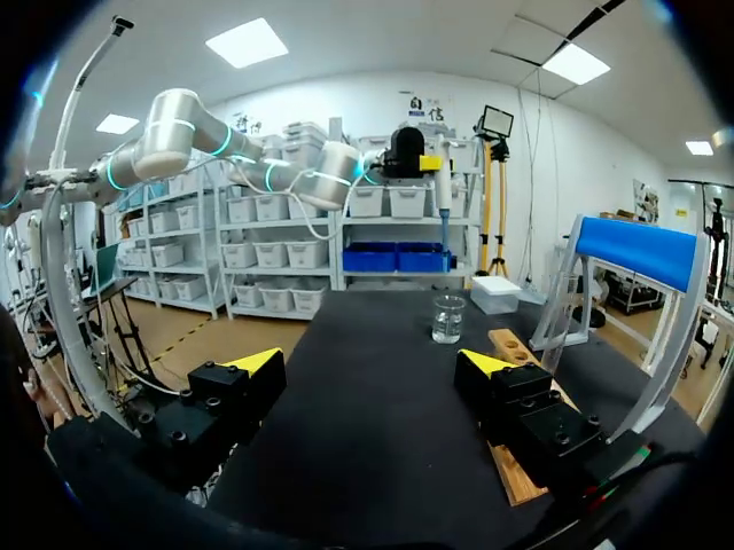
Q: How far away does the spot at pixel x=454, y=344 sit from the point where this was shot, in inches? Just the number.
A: 17.6
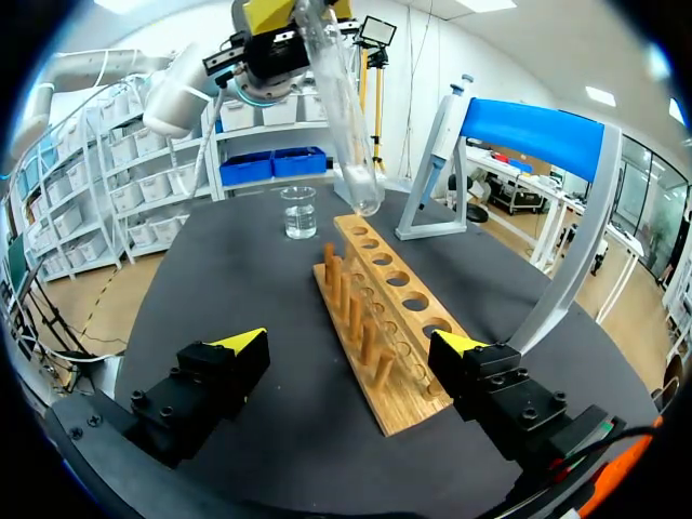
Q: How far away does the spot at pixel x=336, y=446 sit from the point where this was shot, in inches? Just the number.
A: 5.4
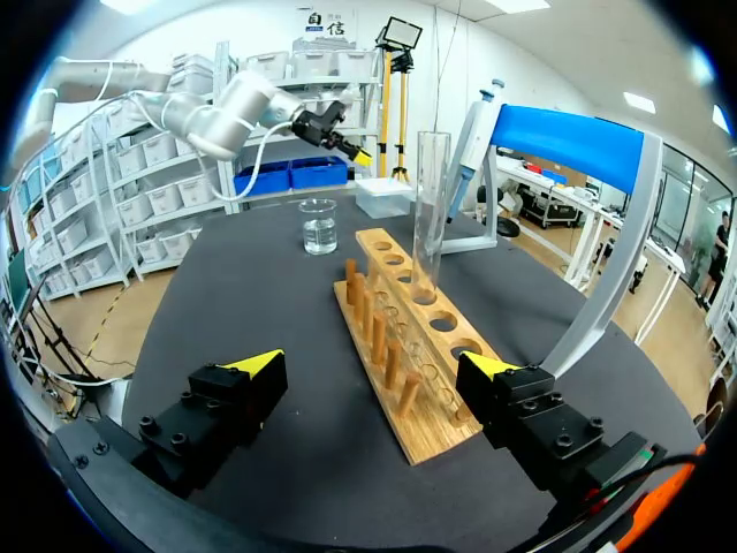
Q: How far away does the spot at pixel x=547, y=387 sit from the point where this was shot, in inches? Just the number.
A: 2.3
